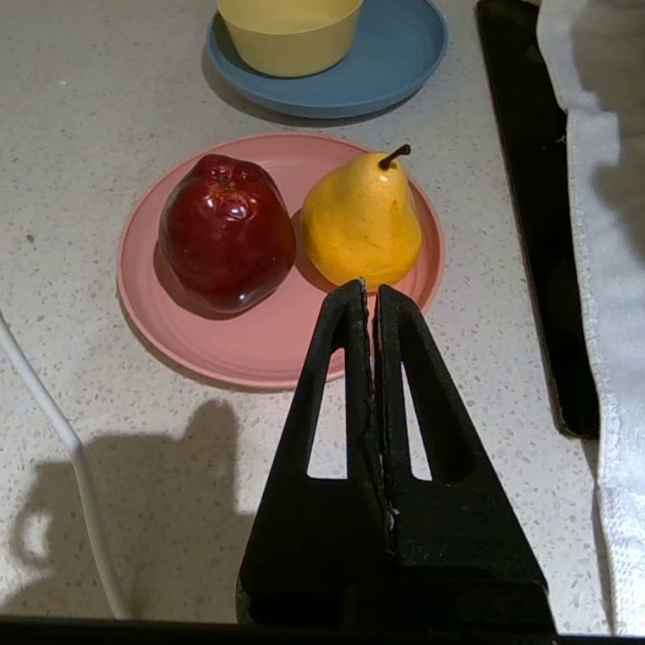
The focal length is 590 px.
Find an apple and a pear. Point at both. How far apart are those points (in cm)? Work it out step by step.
Apple: pixel (227, 238), depth ≈ 30.2 cm
Pear: pixel (362, 236), depth ≈ 32.4 cm
Difference in the image plane ≈ 7.2 cm
Depth difference = 32.4 - 30.2 = 2.2 cm
Total distance = √(difference in the image plane² + depth difference²) = √(7.2² + 2.2²) = 7.5 cm
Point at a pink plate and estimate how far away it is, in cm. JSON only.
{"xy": [243, 350], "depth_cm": 35.1}
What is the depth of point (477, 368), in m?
0.351
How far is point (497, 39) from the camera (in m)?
0.534
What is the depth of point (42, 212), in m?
0.420
